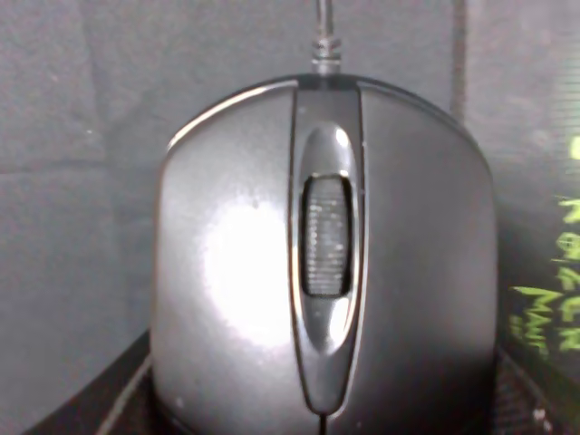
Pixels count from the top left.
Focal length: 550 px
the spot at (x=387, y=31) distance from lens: 23.6 cm
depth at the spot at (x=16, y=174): 24.1 cm
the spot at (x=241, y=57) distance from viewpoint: 23.7 cm
